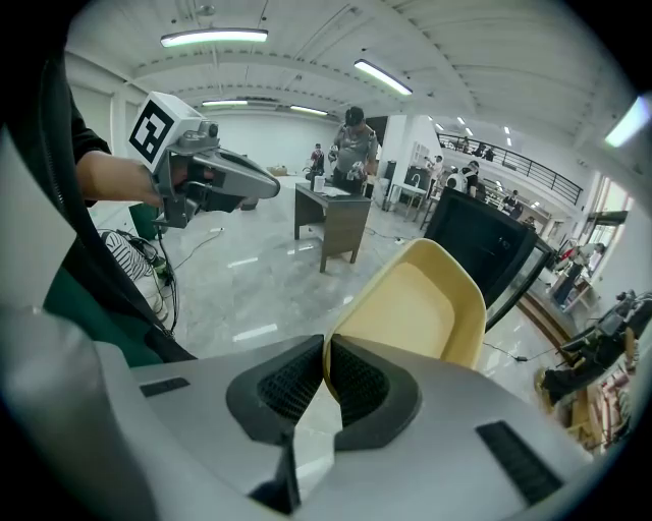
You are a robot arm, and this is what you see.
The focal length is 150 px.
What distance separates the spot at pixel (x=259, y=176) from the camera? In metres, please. 0.161 metres
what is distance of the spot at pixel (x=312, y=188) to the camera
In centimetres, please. 142.9 centimetres
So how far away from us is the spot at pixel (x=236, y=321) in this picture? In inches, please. 40.7 inches
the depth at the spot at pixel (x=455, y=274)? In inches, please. 5.8 inches
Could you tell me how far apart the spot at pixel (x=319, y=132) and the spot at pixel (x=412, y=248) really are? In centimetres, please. 632.6 centimetres
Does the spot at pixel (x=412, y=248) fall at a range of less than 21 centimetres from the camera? yes
